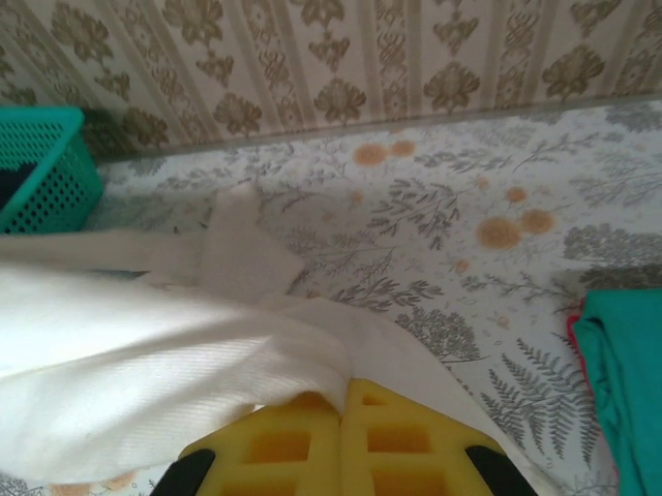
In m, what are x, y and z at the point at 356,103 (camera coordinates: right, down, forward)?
(0.029, -0.188, 0.527)

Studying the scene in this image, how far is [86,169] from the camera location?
494mm

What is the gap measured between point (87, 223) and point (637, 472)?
1.970 ft

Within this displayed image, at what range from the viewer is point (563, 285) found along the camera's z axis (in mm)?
362

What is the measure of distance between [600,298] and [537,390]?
0.09 metres

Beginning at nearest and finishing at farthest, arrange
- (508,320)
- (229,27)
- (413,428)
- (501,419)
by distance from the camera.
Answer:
(413,428)
(501,419)
(508,320)
(229,27)

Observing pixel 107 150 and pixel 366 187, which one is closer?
pixel 366 187

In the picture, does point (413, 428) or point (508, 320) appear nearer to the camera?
point (413, 428)

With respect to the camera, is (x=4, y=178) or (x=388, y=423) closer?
(x=388, y=423)

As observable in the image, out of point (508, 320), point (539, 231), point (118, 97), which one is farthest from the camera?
point (118, 97)

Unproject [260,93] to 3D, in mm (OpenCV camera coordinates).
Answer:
(-95, -199, 519)

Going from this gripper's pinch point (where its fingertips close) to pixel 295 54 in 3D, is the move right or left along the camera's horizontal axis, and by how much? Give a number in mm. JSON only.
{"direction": "left", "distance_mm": 47}

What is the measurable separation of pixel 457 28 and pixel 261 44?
0.22m

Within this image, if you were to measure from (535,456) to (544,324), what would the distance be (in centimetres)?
10.6

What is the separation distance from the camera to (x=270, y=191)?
0.49 metres

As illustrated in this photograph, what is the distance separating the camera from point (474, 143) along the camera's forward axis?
1.563 ft

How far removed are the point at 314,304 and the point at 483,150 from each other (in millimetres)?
267

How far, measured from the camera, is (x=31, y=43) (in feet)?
1.56

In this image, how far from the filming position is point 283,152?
1.723 feet

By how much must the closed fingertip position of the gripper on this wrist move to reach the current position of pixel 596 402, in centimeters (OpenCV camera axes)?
(18.5, 7.5, 19.1)

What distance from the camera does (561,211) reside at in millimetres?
405

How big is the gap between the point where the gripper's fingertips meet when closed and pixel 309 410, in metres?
0.02

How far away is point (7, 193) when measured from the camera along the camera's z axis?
53.5cm

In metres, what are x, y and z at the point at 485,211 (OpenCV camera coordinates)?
(0.158, -0.038, 0.421)

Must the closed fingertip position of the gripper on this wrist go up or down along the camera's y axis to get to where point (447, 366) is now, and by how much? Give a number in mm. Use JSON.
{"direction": "down", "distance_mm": 65}

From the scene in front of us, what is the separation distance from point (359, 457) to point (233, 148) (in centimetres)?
53.2

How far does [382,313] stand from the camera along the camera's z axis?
37.8cm
